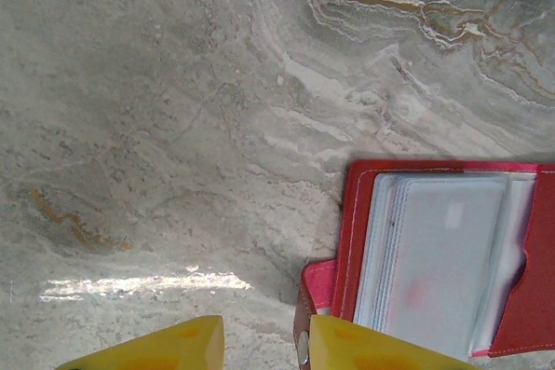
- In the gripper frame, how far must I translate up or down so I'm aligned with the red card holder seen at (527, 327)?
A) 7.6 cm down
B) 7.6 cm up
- A
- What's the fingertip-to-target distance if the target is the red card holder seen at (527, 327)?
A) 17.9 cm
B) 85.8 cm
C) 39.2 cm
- A
